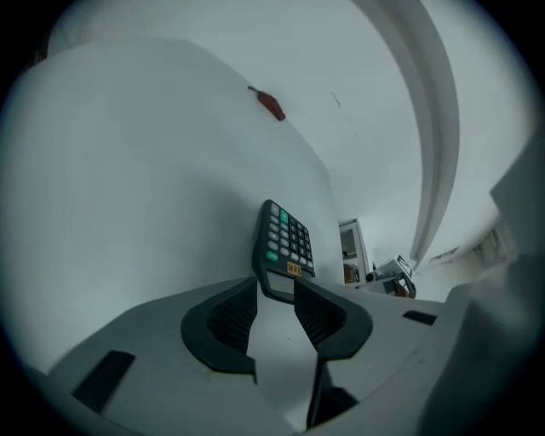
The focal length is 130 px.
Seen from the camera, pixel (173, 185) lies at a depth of 0.118 meters.
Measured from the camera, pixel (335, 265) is 0.329 meters away.
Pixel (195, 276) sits 0.106 meters from the camera.
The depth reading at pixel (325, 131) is 0.473 meters.
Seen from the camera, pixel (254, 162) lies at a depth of 0.228 meters.
